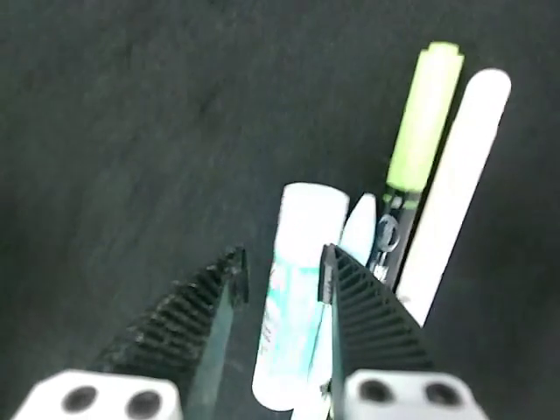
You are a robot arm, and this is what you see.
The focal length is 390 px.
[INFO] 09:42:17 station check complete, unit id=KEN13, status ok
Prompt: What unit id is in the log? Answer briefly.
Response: KEN13

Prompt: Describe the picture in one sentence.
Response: A gripper with two dark ribbed fingers is over a dark surface, near a white and teal tube and several pens or markers lying side by side.

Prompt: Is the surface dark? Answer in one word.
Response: Yes

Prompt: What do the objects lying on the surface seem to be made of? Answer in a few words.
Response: Mostly plastic

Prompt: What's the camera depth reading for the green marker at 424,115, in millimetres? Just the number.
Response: 114

